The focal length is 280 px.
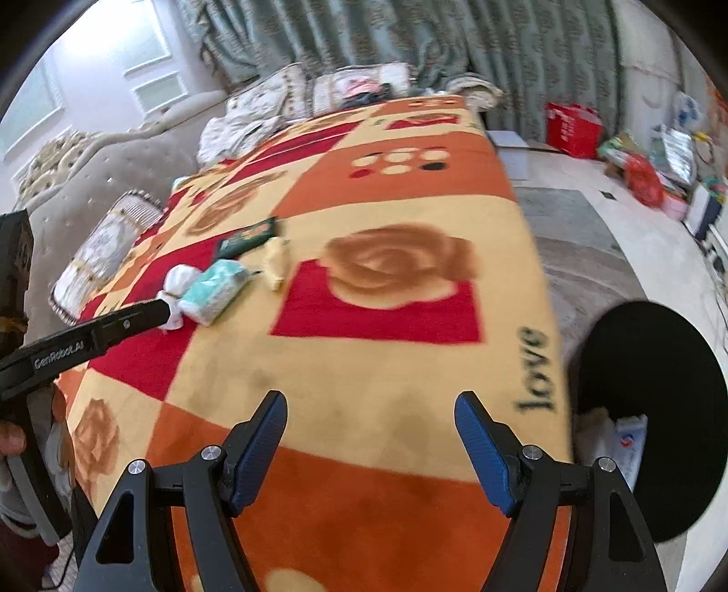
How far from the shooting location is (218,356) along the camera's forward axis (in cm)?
22.0

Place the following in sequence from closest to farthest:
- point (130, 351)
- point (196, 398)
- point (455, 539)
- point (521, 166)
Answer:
1. point (455, 539)
2. point (196, 398)
3. point (130, 351)
4. point (521, 166)

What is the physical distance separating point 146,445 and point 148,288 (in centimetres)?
30.1

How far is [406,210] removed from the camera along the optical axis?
0.28 meters

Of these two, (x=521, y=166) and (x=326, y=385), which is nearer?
(x=326, y=385)

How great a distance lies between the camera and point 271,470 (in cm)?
14.9

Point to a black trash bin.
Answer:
(650, 410)

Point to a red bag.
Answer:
[573,122]

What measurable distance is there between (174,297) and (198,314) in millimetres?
73

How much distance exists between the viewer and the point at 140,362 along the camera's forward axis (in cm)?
25.2

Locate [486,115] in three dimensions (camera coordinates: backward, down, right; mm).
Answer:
(-1339, -1365, 787)

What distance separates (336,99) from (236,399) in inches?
65.92

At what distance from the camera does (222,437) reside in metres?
0.17

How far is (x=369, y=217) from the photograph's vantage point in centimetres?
28.4

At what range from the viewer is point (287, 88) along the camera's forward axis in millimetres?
1318

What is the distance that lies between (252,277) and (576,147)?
2.07m

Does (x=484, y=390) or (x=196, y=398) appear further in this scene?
(x=196, y=398)

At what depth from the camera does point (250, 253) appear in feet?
1.02

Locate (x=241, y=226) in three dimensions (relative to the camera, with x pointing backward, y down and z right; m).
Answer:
(-0.372, -0.146, -0.186)

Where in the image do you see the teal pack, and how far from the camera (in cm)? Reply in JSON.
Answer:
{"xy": [218, 291], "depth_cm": 24.1}
